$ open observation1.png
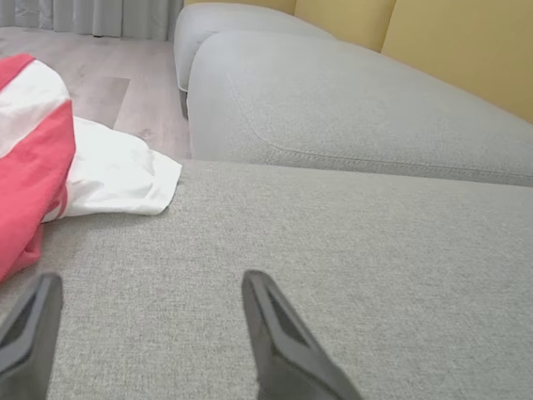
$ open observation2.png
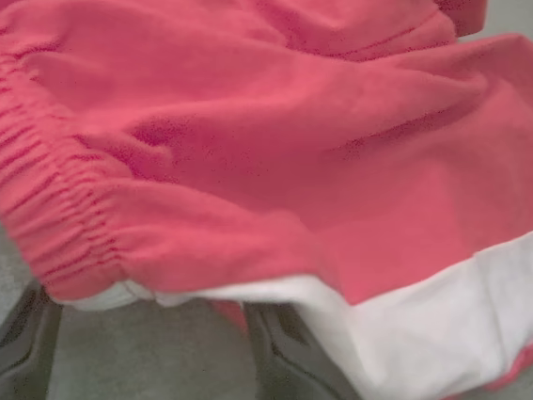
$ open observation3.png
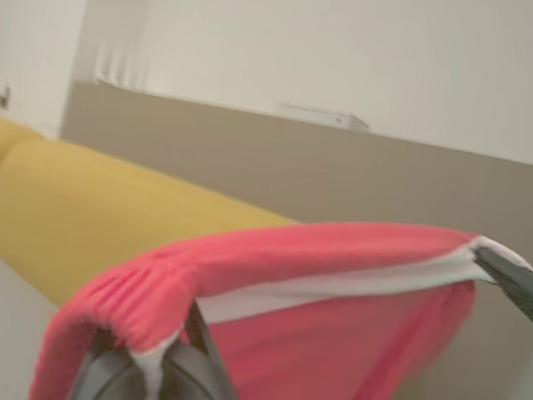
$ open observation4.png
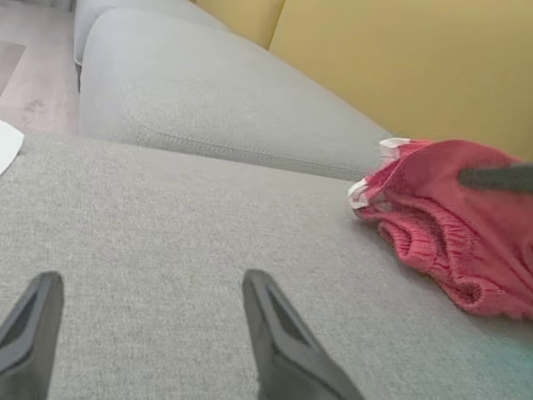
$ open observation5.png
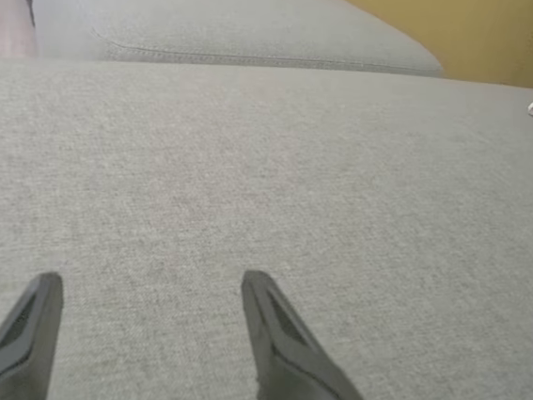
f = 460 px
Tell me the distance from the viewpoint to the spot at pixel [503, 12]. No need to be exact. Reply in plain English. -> The camera is 777 mm from the spot at pixel [503, 12].
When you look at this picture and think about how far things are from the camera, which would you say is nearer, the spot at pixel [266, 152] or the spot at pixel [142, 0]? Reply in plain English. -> The closer one is the spot at pixel [266, 152].
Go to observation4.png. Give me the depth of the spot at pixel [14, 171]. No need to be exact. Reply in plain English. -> Roughly 288 mm from the viewpoint.
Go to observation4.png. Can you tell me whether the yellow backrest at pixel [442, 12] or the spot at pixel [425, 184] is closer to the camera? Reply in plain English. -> That's the spot at pixel [425, 184].
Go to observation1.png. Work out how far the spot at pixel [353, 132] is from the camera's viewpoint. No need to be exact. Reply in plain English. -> Estimated at 694 mm.
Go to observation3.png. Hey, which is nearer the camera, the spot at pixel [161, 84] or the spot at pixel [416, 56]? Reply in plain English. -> The spot at pixel [416, 56] sits closer.
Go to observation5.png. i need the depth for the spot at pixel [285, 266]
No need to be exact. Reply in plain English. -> Estimated at 187 mm.
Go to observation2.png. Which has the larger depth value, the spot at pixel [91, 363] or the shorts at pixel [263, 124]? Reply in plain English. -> The shorts at pixel [263, 124] are the more distant one.
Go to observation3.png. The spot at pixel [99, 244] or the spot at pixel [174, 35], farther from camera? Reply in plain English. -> The more distant is the spot at pixel [174, 35].
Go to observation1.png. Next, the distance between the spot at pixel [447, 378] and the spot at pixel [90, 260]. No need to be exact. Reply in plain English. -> ~184 mm
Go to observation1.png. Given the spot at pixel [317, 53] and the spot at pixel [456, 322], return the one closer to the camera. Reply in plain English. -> That's the spot at pixel [456, 322].
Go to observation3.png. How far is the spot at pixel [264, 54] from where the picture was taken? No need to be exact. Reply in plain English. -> It's about 1473 mm away.
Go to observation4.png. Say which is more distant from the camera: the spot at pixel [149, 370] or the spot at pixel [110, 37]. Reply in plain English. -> The farther one is the spot at pixel [110, 37].
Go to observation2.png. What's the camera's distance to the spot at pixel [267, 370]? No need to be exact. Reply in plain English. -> About 84 mm from the camera.
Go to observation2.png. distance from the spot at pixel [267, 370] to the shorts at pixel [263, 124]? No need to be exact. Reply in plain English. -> Close to 67 mm.
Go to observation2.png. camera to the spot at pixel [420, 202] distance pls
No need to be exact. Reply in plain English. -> The camera is 168 mm from the spot at pixel [420, 202].
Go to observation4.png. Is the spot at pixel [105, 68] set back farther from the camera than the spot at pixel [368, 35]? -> No
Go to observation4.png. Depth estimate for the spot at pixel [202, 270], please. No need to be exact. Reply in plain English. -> Approximately 260 mm.
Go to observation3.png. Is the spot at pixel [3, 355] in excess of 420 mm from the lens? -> Yes
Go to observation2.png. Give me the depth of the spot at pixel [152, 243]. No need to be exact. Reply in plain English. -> Estimated at 90 mm.
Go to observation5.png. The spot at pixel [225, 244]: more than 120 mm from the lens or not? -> Yes
